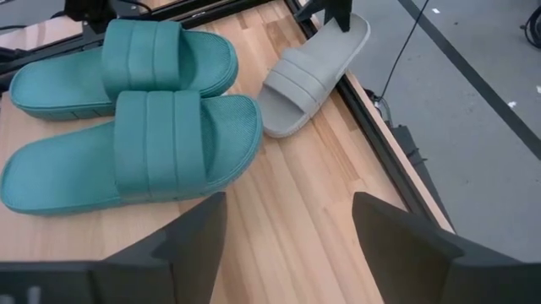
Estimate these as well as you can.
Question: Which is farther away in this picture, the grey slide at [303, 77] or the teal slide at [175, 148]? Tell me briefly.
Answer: The grey slide, I'd say.

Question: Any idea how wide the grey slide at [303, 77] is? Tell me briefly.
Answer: 99 millimeters

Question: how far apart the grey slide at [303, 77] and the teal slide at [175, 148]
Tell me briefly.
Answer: Approximately 254 millimeters.

